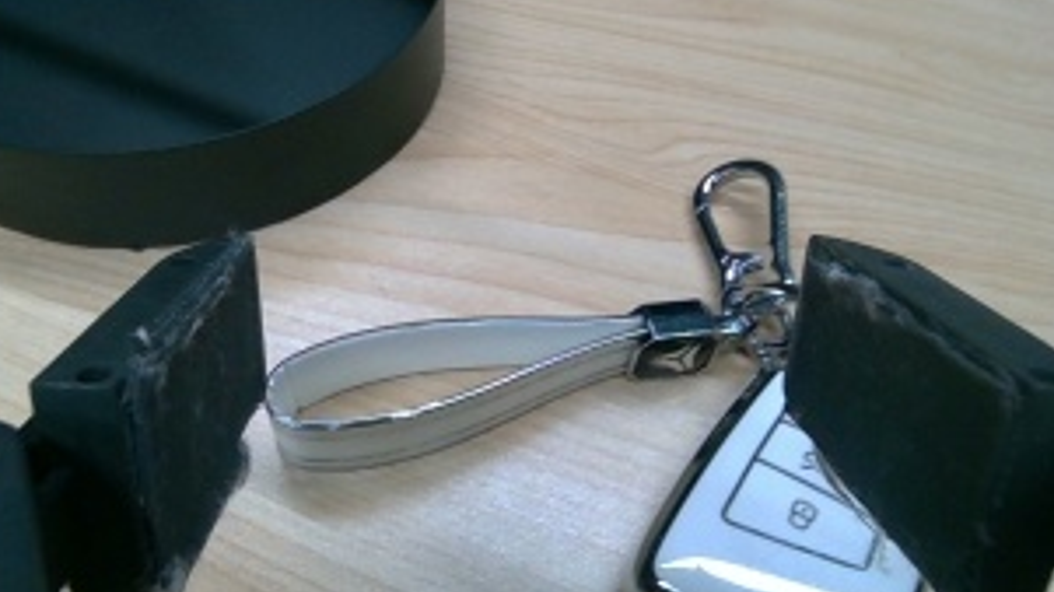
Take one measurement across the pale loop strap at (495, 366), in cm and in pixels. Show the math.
Actual span ≈ 8.8 cm
Endpoints: (275, 422), (709, 313)
Span in pixels = √((709 − 275)² + (422 − 313)²) = 447 px
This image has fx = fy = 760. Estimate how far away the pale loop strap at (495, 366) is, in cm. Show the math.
Distance from the camera = focal length × actual span ÷ span in pixels = 760 × 8.8 ÷ 447 = 15.0 cm
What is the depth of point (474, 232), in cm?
18.6
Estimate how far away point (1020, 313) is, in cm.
17.4
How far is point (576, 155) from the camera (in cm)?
20.5
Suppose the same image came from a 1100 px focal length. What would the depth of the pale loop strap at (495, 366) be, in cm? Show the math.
Distance from the camera = focal length × actual span ÷ span in pixels = 1100 × 8.8 ÷ 447 = 21.7 cm
